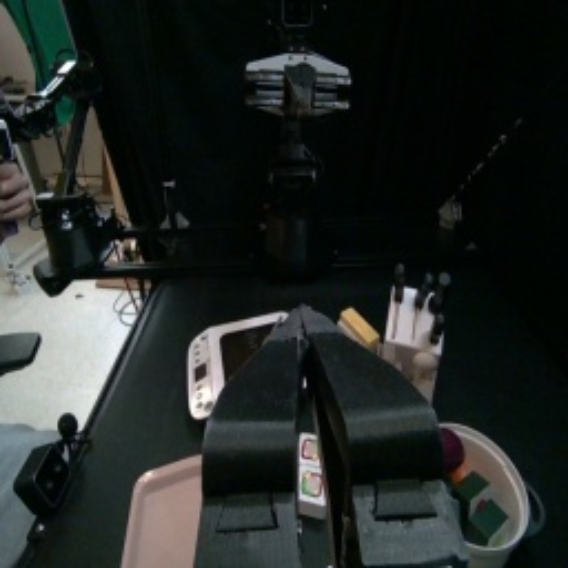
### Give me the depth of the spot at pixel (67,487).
Approximately 421 mm.

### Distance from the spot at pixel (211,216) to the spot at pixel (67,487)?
I get 589 mm.

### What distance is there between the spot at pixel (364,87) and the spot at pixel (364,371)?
About 813 mm, straight-line.

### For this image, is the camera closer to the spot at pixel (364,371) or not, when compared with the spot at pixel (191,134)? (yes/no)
yes

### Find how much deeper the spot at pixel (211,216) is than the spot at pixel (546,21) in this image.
Around 328 mm, I think.

